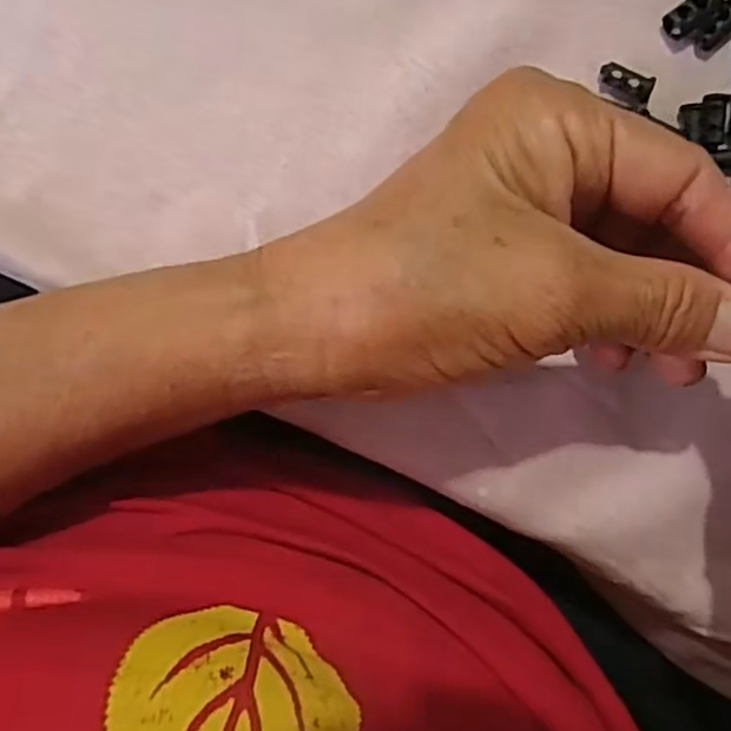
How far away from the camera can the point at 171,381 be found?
18.1 centimetres

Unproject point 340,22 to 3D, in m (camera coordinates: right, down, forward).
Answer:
(-0.007, -0.100, 0.221)

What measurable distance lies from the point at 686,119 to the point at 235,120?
0.138 metres

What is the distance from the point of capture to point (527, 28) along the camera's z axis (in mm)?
223

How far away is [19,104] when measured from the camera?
0.223m

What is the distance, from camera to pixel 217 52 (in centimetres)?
22.2

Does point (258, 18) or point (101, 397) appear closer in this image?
point (101, 397)

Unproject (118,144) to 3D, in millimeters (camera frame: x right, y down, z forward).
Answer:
(-68, -63, 224)

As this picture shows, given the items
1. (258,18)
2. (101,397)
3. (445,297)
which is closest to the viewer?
(445,297)

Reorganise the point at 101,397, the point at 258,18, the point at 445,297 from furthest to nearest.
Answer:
the point at 258,18 → the point at 101,397 → the point at 445,297

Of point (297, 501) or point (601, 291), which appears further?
point (297, 501)

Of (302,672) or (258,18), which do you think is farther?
(258,18)

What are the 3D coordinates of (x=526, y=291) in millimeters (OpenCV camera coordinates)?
(35, -16, 161)

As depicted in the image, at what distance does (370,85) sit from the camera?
0.222m

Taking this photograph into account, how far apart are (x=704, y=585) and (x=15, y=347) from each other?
0.693ft

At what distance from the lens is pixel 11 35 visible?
0.220 m

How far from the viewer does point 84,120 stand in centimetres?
22.3

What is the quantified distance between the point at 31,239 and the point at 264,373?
92 millimetres

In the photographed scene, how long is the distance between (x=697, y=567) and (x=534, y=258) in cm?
13.8

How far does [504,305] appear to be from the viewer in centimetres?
16.1

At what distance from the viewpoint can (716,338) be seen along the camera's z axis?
177 millimetres

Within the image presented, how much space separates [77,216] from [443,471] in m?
0.129
